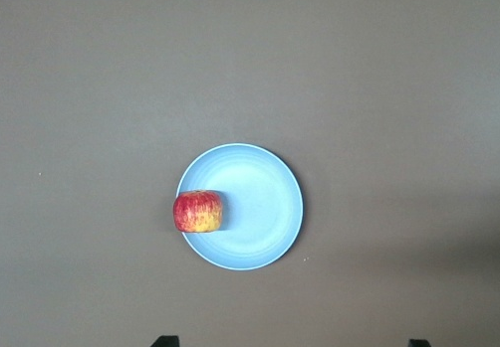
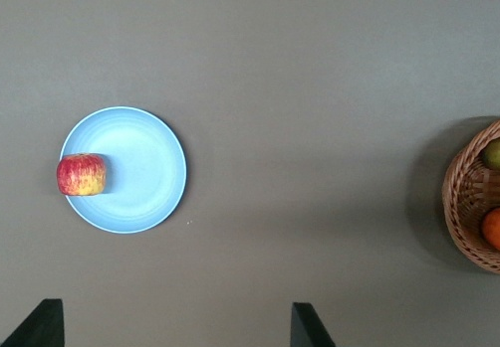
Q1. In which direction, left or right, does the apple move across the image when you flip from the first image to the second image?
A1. Left.

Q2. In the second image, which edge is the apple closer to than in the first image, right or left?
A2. Left.

